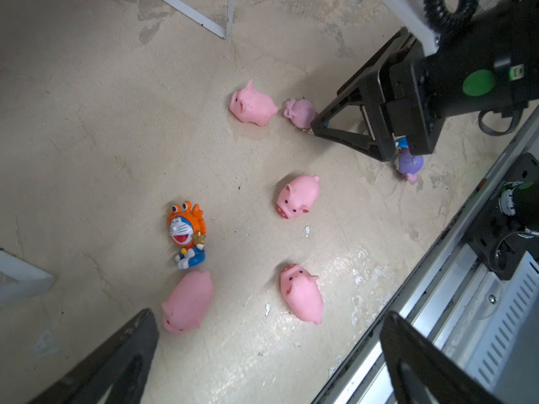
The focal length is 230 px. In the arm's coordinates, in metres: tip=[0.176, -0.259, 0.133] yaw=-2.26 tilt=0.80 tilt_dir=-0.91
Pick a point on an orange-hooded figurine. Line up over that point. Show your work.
Orange-hooded figurine: at (187, 234)
Spot straight below the gripper: (239, 296)
Gap right in the picture: about -0.047 m
Gap up in the picture: about 0.048 m
Picture right, in the arm's axes = (cos(yaw), sin(yaw)) = (cos(-2.26), sin(-2.26)) = (-0.636, -0.772)
Picture up, in the arm's axes = (-sin(yaw), cos(yaw)) = (0.772, -0.636)
Move = gap right * picture right + gap up * picture up = -0.047 * (-0.636, -0.772) + 0.048 * (0.772, -0.636) = (0.067, 0.006) m
Target = tip + move = (0.176, -0.259) + (0.067, 0.006) = (0.243, -0.253) m
Distance to move = sqrt(0.067^2 + 0.006^2) = 0.067 m
Lined up before the move (within 0.02 m)? 0.067 >= 0.02, so no
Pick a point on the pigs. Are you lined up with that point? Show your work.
Pigs: at (297, 198)
Spot straight below the gripper: (239, 296)
Gap right in the picture: about 0.048 m
Gap up in the picture: about 0.083 m
Picture right, in the arm's axes = (cos(yaw), sin(yaw)) = (cos(-2.26), sin(-2.26)) = (-0.636, -0.772)
Picture up, in the arm's axes = (-sin(yaw), cos(yaw)) = (0.772, -0.636)
Move = gap right * picture right + gap up * picture up = 0.048 * (-0.636, -0.772) + 0.083 * (0.772, -0.636) = (0.034, -0.090) m
Target = tip + move = (0.176, -0.259) + (0.034, -0.090) = (0.210, -0.349) m
Distance to move = sqrt(0.034^2 + (-0.090)^2) = 0.096 m
Lined up (within 0.02 m)? 0.096 >= 0.02, so no
